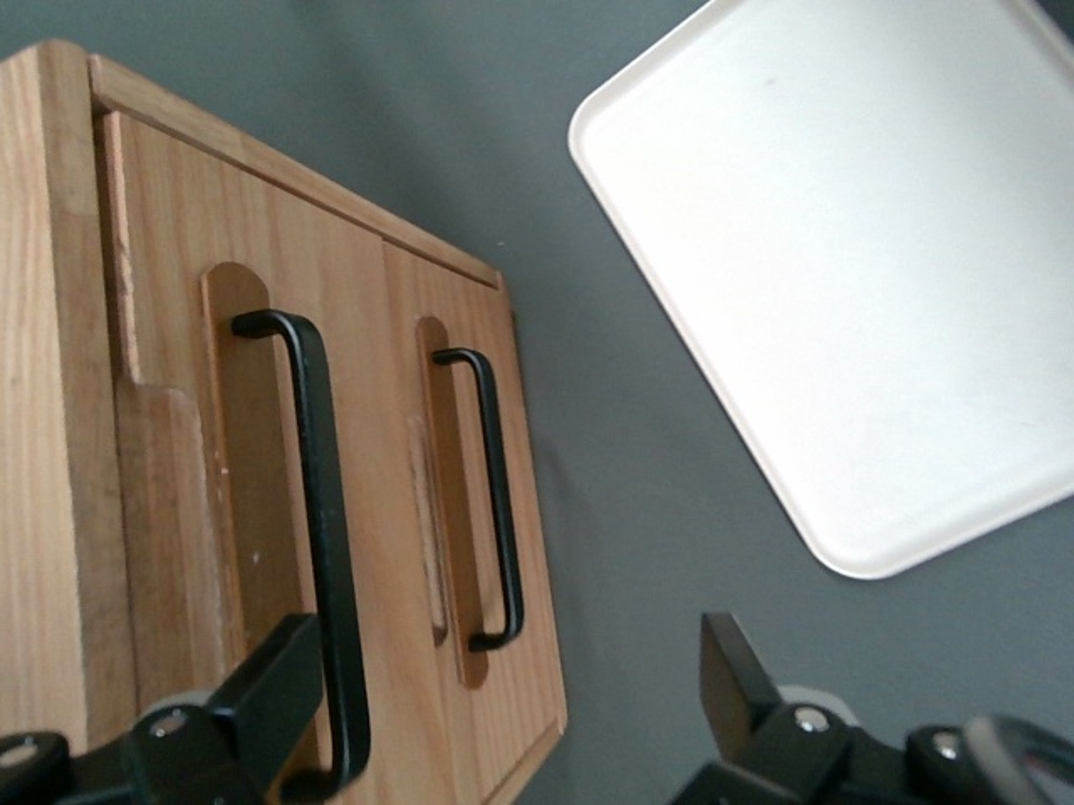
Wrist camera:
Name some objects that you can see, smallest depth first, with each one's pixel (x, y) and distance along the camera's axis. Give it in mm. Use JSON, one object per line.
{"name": "wooden cabinet", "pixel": [153, 534], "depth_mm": 193}
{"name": "white plastic tray", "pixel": [855, 218], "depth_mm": 406}

